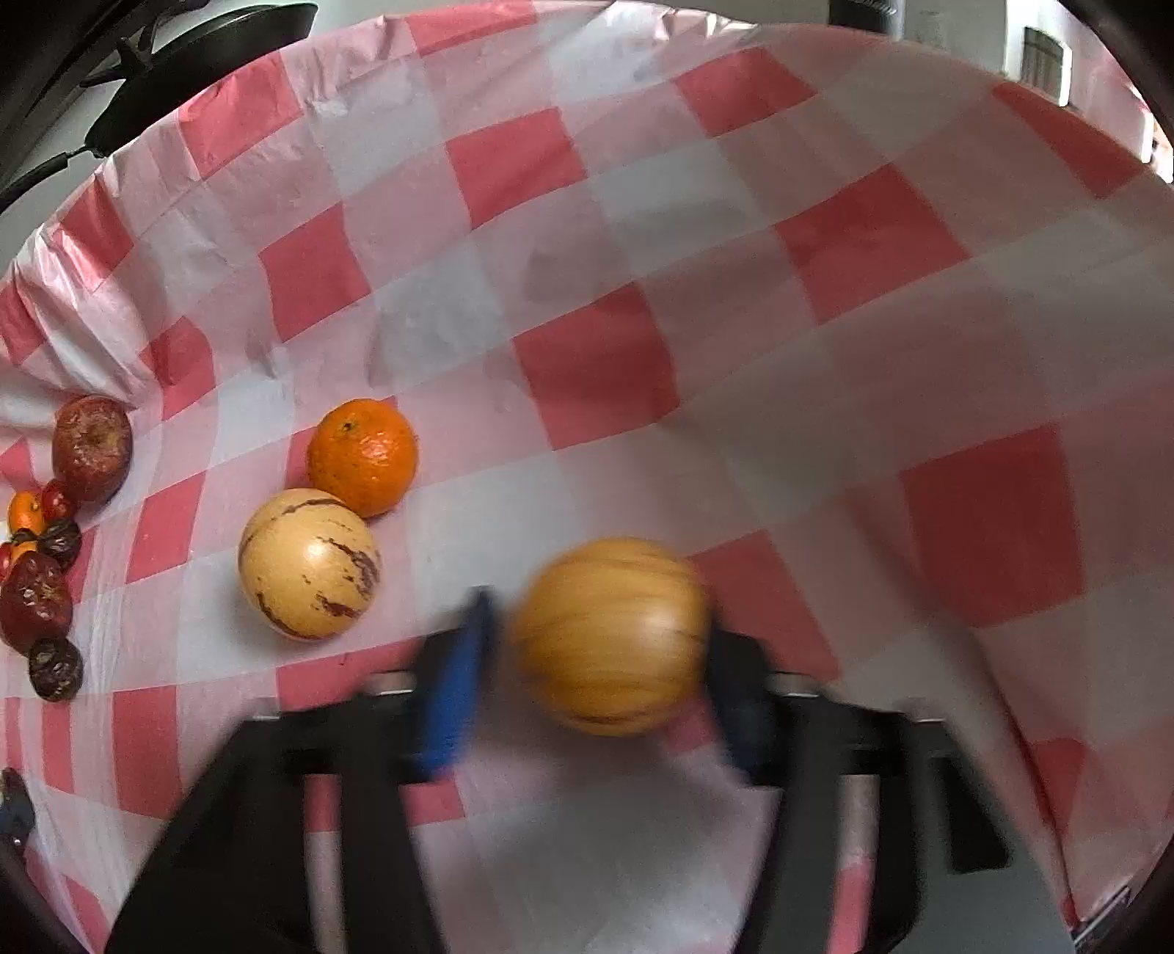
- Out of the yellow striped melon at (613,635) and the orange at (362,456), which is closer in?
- The yellow striped melon.
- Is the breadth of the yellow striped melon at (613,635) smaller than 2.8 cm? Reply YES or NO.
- NO.
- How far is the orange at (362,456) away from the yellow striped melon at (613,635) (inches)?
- About 4 in.
